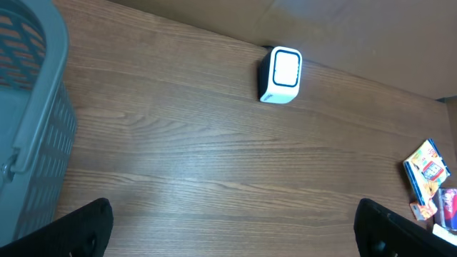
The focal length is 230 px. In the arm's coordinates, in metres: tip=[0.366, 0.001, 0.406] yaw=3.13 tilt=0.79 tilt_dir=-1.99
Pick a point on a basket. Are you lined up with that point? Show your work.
Basket: at (37, 111)
Where the gripper would land if lowered vertically: (151, 192)
Offset right in the image ~ -0.119 m
Offset up in the image ~ 0.071 m
Image right, in the arm's axes = (cos(yaw), sin(yaw)) = (cos(3.13), sin(3.13)) = (-1.000, 0.012)
Image up, in the arm's axes = (-sin(yaw), cos(yaw)) = (-0.012, -1.000)
Move = offset right * image right + offset up * image up = -0.119 * (-1.000, 0.012) + 0.071 * (-0.012, -1.000) = (0.118, -0.072) m
Target = tip + move = (0.366, 0.001) + (0.118, -0.072) = (0.484, -0.071) m
Length of the move = sqrt(0.118**2 + (-0.072)**2) = 0.138 m
Lined up (within 0.02 m)? 0.138 >= 0.02, so no
